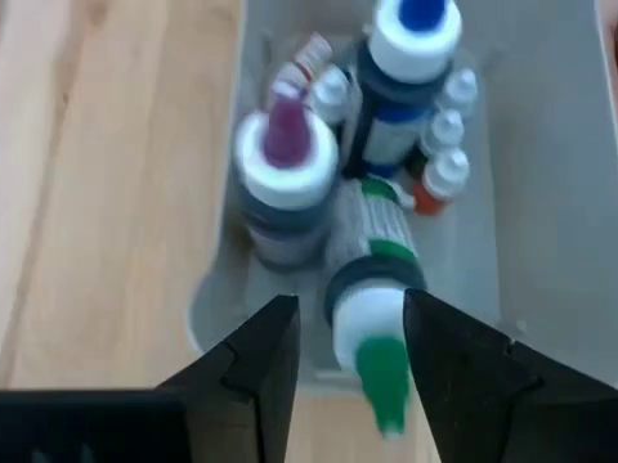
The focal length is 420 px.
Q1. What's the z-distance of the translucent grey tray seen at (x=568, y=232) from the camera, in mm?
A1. Close to 161 mm.

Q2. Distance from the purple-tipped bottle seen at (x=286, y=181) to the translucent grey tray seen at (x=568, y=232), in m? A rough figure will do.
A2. 0.12 m or so.

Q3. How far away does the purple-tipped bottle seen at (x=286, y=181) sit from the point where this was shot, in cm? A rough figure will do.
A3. Approximately 12 cm.

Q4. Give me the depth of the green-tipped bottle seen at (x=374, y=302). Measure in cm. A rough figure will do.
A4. Roughly 12 cm from the viewpoint.

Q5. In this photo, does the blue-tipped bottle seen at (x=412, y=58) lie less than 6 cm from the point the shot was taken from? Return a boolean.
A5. false

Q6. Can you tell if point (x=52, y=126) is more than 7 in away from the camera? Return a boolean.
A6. true

